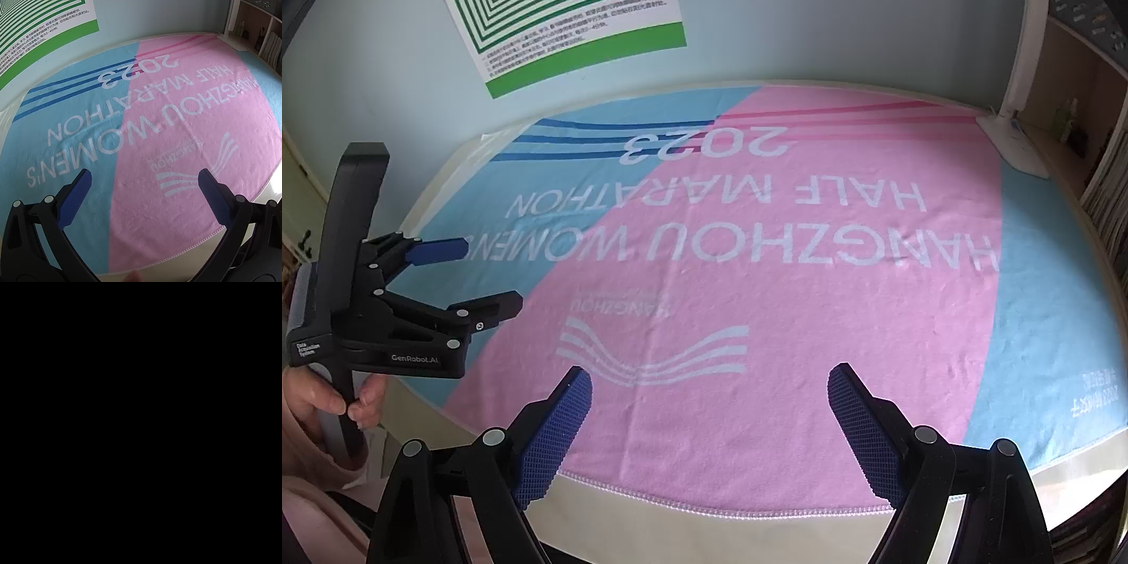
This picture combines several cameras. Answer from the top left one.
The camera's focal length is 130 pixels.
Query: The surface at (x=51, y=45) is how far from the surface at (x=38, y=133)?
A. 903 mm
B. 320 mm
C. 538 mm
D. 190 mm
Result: B.
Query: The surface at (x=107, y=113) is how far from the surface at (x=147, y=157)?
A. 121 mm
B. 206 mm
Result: A.
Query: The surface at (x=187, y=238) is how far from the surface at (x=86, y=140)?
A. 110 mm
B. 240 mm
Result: B.
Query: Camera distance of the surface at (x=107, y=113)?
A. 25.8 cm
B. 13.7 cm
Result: A.
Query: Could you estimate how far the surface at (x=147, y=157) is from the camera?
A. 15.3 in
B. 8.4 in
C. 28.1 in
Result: B.
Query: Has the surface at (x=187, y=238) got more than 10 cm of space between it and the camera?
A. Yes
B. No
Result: A.
